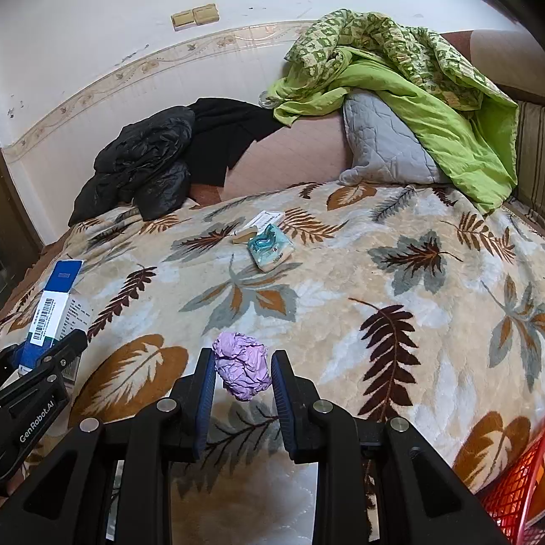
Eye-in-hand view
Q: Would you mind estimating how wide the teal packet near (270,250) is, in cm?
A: The teal packet near (270,250) is roughly 5.9 cm across.
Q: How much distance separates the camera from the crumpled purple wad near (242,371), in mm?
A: The crumpled purple wad near (242,371) has a depth from the camera of 116 mm.
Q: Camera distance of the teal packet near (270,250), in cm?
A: The estimated depth of the teal packet near (270,250) from the camera is 35.5 cm.
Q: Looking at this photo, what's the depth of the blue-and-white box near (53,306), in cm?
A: The distance from the camera to the blue-and-white box near (53,306) is 17.0 cm.
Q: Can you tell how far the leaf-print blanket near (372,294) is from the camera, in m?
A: In this image, the depth of the leaf-print blanket near (372,294) is roughly 0.276 m.
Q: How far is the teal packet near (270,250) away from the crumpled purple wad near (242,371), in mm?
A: The straight-line distance between the teal packet near (270,250) and the crumpled purple wad near (242,371) is 259 mm.
